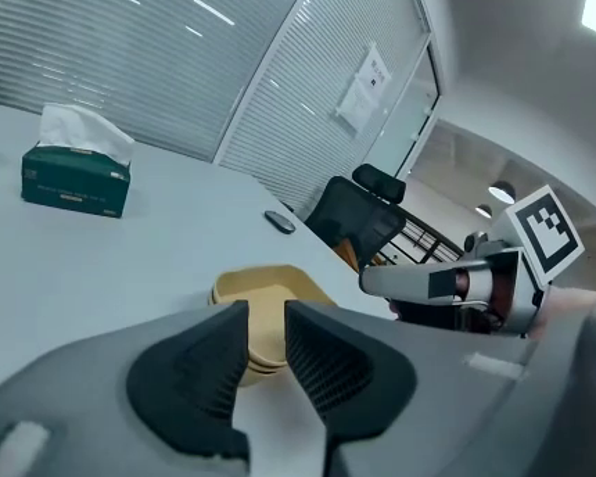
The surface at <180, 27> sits 37.1 centimeters from the camera.
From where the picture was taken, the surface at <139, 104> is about 45.3 centimeters away.
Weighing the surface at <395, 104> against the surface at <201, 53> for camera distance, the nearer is the surface at <201, 53>.
